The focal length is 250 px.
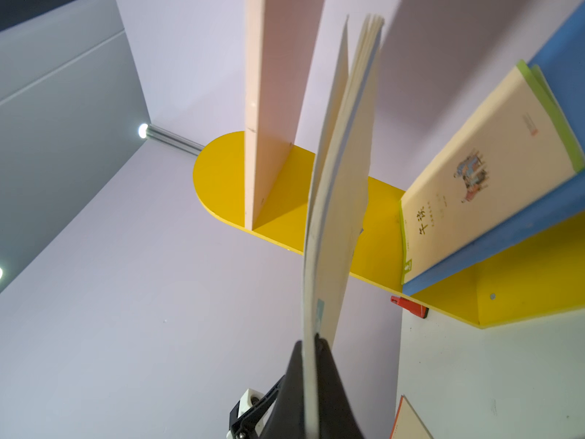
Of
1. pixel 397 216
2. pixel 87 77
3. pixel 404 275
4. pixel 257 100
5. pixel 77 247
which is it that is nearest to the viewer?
pixel 257 100

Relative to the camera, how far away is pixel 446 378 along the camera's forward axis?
0.418 meters

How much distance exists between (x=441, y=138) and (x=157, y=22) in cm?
72.3

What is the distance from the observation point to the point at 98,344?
0.592 m

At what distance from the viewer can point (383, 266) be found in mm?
396

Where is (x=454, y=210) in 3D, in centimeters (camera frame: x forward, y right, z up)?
(29.9, 20.7, 1.1)

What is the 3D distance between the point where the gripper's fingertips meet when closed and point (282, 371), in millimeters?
592

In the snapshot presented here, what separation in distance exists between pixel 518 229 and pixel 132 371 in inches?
28.83

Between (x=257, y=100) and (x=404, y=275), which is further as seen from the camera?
(x=404, y=275)

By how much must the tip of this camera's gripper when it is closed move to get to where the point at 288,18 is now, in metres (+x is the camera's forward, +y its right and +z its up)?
(0.104, -0.010, 0.203)

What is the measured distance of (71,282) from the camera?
642 mm

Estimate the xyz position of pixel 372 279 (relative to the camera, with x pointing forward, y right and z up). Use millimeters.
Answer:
(383, 128, -88)

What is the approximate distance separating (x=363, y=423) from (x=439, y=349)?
0.836 ft

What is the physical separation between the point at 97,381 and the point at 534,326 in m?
0.798

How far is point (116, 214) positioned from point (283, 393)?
0.831 metres

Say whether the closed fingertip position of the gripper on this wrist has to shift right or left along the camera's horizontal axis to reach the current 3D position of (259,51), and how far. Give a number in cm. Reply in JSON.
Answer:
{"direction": "left", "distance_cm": 3.0}

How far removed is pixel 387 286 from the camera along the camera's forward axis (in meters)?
0.381

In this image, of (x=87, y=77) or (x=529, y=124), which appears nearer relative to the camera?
(x=529, y=124)

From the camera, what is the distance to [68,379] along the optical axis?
557mm

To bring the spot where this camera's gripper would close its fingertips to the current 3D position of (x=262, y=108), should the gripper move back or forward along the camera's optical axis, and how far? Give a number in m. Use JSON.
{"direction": "forward", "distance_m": 0.126}

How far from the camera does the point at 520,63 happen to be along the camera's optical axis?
0.257 m

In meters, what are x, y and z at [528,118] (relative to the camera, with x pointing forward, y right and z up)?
(0.224, 0.233, 0.093)

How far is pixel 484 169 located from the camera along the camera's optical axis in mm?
264

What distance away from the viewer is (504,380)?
317mm

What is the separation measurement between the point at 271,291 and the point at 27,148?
1.782m

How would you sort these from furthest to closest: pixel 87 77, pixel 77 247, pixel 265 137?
pixel 87 77 > pixel 77 247 > pixel 265 137
